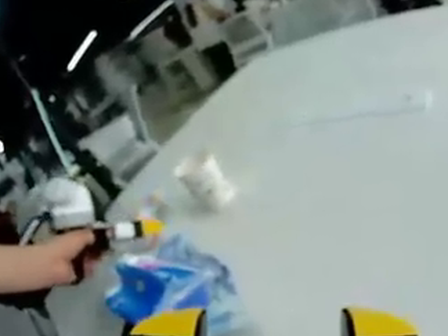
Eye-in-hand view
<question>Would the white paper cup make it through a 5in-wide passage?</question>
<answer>Yep.</answer>
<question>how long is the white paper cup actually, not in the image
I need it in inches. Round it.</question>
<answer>4in.</answer>
